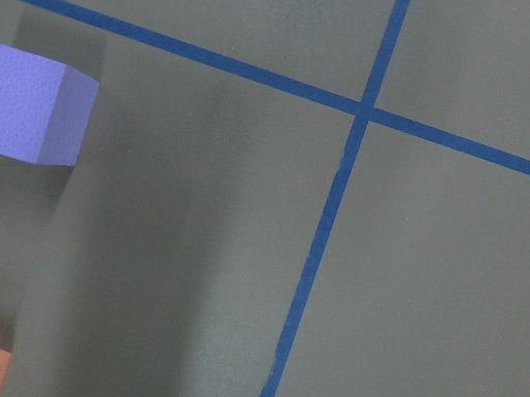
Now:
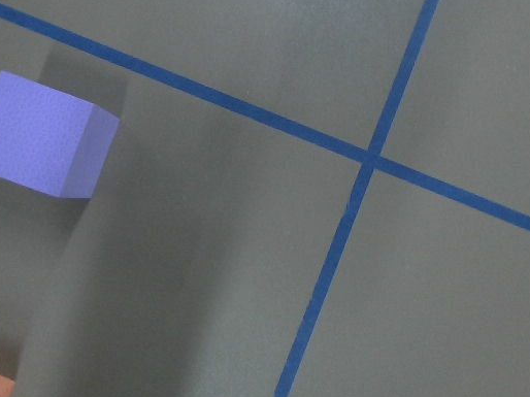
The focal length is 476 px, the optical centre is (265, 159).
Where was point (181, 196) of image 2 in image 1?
[169, 159]
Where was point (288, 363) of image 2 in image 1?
[287, 323]
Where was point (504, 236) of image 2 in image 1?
[506, 185]
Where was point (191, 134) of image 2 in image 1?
[175, 94]
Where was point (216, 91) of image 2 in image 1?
[198, 47]
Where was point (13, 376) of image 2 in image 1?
[10, 348]
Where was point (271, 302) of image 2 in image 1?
[267, 263]
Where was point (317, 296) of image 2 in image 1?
[314, 255]
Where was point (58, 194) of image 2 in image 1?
[35, 161]
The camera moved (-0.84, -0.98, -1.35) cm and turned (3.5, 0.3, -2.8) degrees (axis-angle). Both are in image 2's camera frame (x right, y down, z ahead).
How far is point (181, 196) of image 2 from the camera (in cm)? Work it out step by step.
Same point in image 1: (169, 159)
Lens distortion: small
Corrected for the turn = (169, 159) rotated by (-3.5, -0.3, 2.8) degrees = (166, 183)
Parallax in x = 166 - 181 = -15 px
Pixels from centre = 166 - 265 = -99 px
Depth = (focal length * move right - pixels from centre * move ahead) / parallax = (476 * (-0.84) - (-99) * (-1.35)) / (-15) = (-399.84 - 133.65) / (-15) = -533.49 / (-15) = 35.6 cm
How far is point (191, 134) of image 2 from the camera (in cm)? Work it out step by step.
Same point in image 1: (175, 94)
Lens distortion: small
Corrected for the turn = (175, 94) rotated by (-3.5, -0.3, 2.8) degrees = (176, 119)
Parallax in x = 176 - 191 = -15 px
Pixels from centre = 176 - 265 = -89 px
Depth = (focal length * move right - pixels from centre * move ahead) / parallax = (476 * (-0.84) - (-89) * (-1.35)) / (-15) = (-399.84 - 120.15) / (-15) = -519.99 / (-15) = 34.7 cm
